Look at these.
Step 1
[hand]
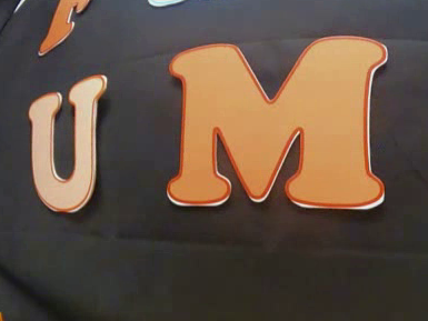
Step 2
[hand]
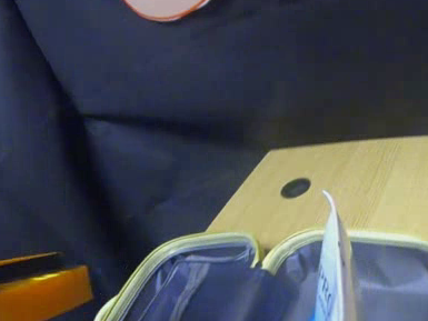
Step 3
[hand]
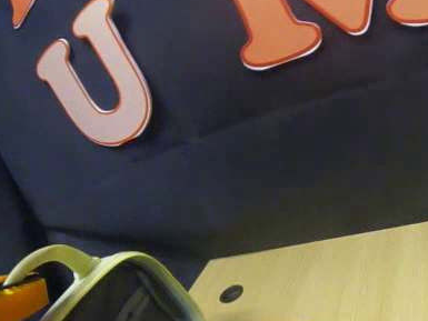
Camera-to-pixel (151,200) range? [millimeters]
745
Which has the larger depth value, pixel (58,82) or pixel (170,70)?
pixel (58,82)
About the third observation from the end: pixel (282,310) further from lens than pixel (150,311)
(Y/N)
N
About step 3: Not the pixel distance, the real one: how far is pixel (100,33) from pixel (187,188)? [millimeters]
372
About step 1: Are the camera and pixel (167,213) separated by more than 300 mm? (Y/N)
Y
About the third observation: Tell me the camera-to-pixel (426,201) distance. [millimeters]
512
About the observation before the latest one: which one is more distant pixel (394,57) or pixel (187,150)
pixel (187,150)
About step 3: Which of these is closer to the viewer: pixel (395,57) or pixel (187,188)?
pixel (395,57)
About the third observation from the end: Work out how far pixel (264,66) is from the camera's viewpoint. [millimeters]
569
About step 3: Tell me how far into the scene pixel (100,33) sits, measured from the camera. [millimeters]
579
